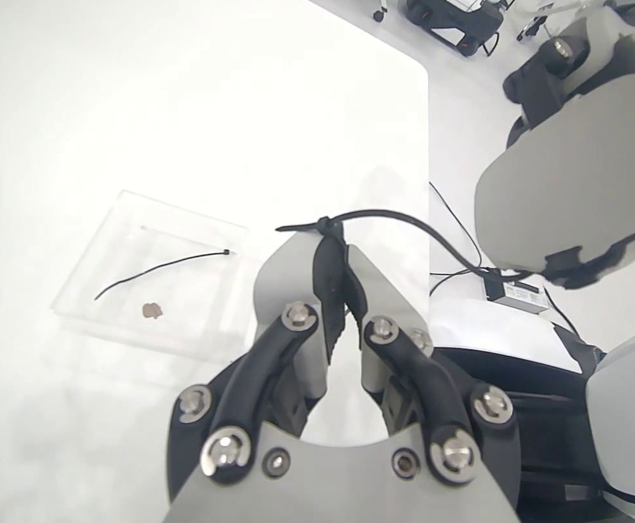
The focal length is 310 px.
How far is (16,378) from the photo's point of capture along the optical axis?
0.194 m

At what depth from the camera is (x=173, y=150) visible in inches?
11.65

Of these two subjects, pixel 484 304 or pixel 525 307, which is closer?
pixel 484 304

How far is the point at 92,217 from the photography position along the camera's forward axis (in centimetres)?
24.8

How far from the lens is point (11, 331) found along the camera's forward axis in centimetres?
20.2

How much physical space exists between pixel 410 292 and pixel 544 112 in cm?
24.9

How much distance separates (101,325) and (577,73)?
29.0 cm

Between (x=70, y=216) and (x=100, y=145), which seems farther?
(x=100, y=145)

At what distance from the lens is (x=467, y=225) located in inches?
52.34

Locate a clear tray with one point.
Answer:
(178, 207)

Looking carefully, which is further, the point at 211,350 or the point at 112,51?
the point at 112,51

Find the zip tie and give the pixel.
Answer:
[386, 214]

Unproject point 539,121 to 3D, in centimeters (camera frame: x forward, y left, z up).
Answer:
(8.8, -6.9, 4.4)

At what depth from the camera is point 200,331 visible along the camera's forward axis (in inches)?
9.48

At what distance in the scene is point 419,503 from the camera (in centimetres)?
5.7

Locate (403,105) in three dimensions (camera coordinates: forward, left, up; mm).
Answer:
(462, -135, 245)

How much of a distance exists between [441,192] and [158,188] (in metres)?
1.321

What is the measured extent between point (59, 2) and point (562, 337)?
107.9cm

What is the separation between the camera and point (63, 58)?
11.52 inches
